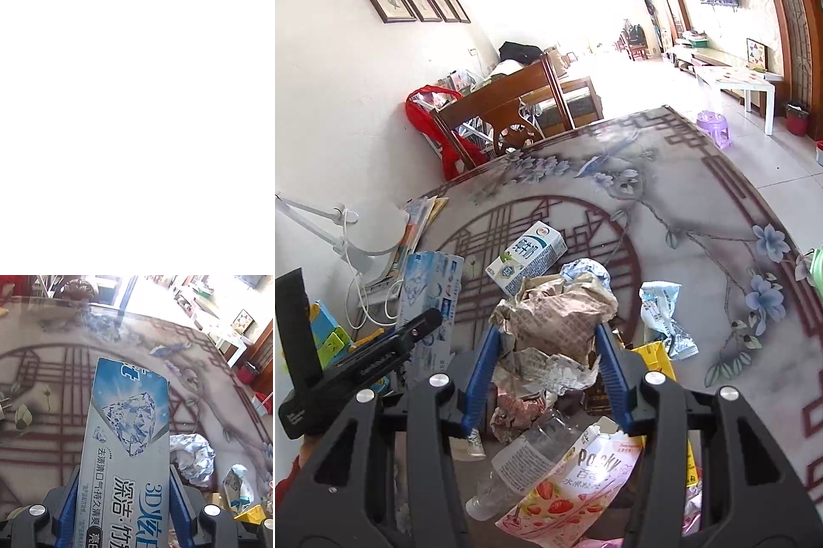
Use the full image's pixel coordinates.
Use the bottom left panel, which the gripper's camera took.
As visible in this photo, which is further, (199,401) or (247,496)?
(199,401)

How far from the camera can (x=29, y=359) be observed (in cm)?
32.1

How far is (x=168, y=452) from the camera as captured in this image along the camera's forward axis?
11.2cm

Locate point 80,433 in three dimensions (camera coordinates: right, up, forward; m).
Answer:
(-0.074, -0.029, 0.270)

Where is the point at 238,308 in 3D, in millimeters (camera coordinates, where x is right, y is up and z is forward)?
(1583, 1595, 2636)

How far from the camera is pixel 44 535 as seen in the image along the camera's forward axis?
0.206ft

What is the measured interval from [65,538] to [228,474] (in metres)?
0.282

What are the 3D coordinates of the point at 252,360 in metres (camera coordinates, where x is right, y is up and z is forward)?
(1.530, 0.677, 2.387)

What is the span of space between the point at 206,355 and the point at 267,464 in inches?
13.75

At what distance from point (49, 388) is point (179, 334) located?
0.452 meters

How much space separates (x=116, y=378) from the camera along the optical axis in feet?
0.400

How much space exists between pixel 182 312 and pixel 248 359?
150.7 centimetres

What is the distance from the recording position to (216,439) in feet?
1.181

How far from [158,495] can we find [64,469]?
16.6 centimetres

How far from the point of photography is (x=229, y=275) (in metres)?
2.723

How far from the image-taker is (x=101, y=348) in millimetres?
411

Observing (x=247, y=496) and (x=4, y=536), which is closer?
(x=4, y=536)

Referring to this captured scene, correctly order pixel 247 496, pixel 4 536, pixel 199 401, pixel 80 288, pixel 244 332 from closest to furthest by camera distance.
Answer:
1. pixel 4 536
2. pixel 247 496
3. pixel 199 401
4. pixel 80 288
5. pixel 244 332

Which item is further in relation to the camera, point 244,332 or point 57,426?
point 244,332

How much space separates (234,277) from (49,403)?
3.673m

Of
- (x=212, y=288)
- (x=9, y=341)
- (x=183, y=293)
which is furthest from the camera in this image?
(x=183, y=293)

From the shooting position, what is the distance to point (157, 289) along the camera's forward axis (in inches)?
150.79

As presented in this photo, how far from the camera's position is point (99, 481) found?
0.304 ft
